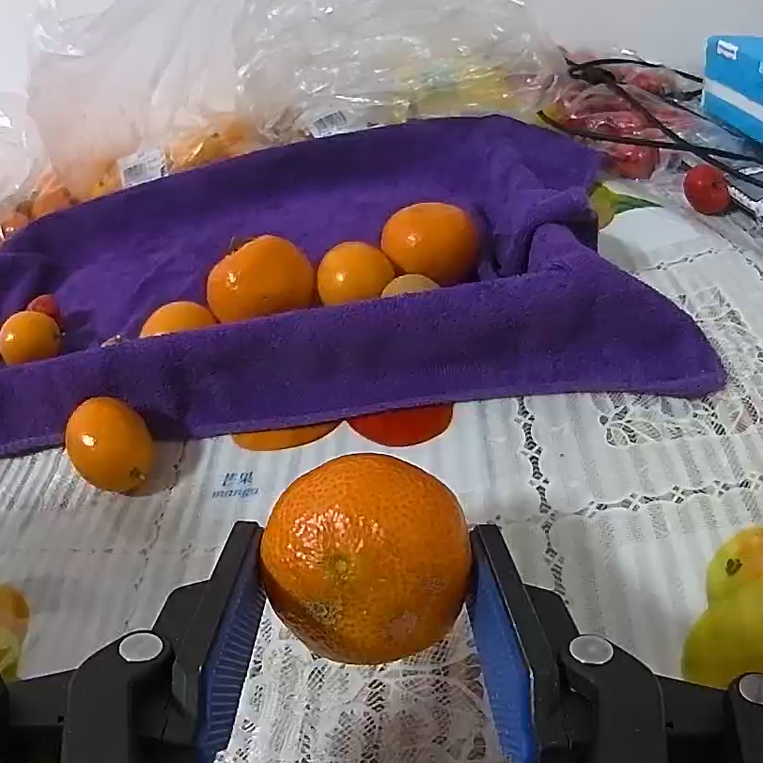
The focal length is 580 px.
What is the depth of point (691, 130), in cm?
28.1
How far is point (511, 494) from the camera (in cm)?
16.4
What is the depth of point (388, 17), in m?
0.288
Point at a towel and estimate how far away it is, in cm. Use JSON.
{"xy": [551, 318], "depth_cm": 17.7}
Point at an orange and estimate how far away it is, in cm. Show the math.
Position in the image: (367, 538)
Edge pixels: (261, 559), (471, 559)
Size in the image = 471 − 261 = 210 px
Real size ≈ 4.0 cm
Distance = focal length × real size ÷ size in the image = 580 × 4.0 ÷ 210 = 11.0 cm
